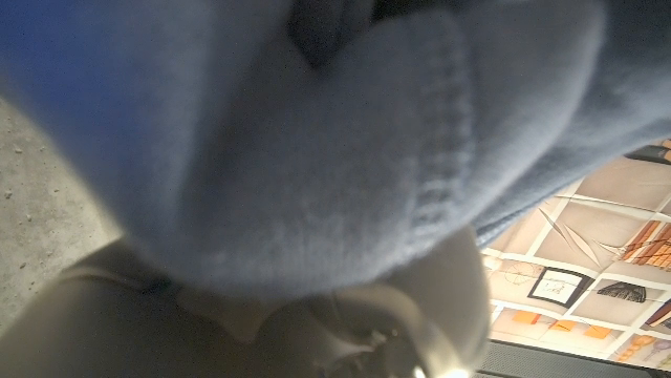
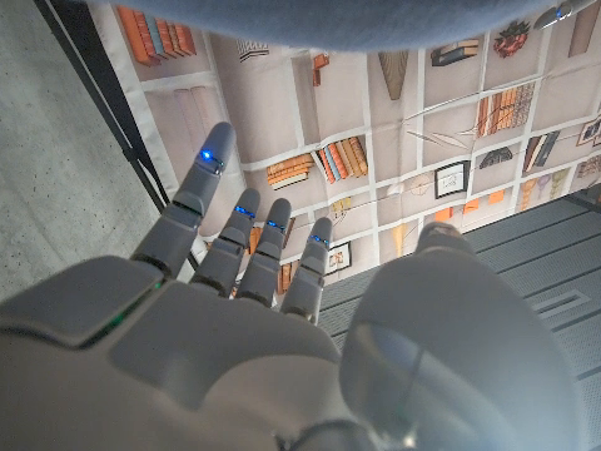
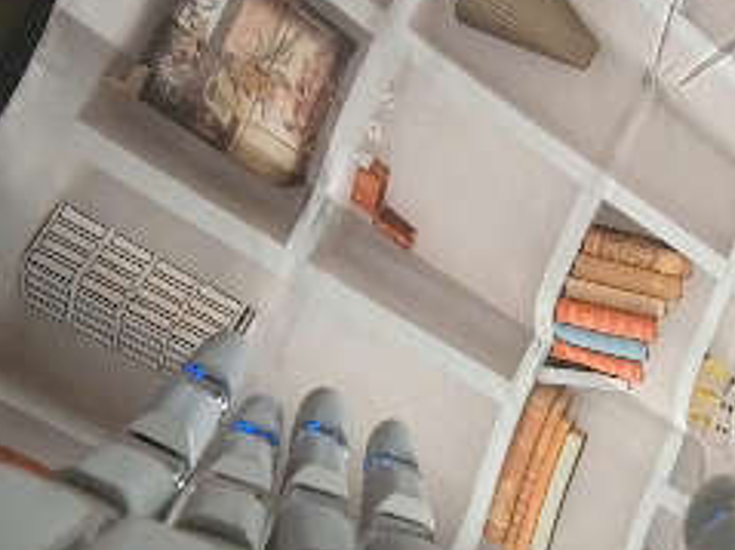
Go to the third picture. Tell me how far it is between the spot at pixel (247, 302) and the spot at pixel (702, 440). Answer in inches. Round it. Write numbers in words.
Sixteen inches.
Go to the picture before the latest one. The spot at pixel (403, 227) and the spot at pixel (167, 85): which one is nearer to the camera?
The spot at pixel (167, 85).
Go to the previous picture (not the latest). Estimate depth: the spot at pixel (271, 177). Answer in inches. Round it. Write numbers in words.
Twenty-eight inches.
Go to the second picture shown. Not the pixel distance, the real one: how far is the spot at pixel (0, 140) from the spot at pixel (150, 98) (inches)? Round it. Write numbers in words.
Eleven inches.
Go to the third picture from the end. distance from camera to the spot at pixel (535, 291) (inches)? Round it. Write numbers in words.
Twenty-three inches.
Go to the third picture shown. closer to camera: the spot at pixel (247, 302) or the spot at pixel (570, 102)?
The spot at pixel (247, 302).
